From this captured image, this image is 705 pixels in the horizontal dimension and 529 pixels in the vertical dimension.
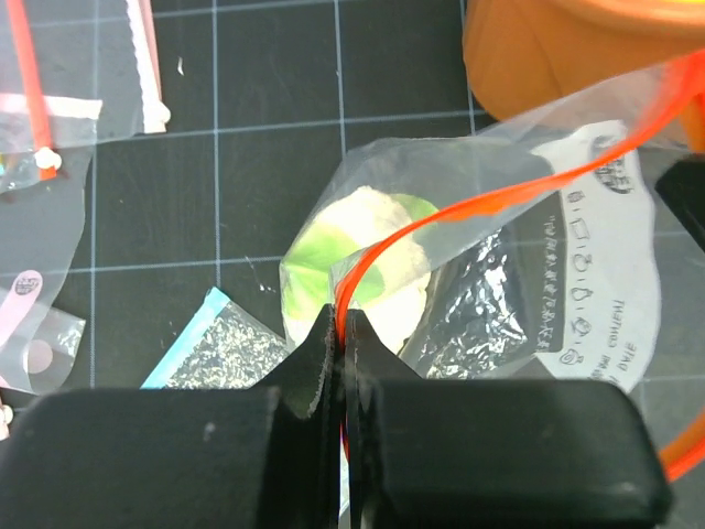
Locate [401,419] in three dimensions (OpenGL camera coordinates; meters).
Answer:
(0.004, -0.012, -0.033)

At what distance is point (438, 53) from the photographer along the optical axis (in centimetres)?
35.1

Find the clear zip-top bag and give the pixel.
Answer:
(496,276)

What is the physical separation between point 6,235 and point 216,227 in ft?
0.570

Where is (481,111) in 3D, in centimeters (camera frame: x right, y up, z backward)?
(10.3, 12.4, -34.5)

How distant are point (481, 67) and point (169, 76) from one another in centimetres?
25.2

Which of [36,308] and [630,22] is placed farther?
[36,308]

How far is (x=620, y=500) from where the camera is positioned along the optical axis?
1.14 inches

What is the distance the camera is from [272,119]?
351 mm

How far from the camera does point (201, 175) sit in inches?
13.76

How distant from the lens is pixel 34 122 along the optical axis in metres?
0.354

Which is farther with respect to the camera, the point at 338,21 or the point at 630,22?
the point at 338,21

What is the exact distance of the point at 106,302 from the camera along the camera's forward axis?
343 mm

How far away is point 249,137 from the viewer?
351 millimetres

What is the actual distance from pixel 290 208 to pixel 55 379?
8.94 inches

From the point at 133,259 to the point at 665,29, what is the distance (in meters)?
0.360

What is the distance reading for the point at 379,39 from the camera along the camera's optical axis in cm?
35.4

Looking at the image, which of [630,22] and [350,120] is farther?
[350,120]
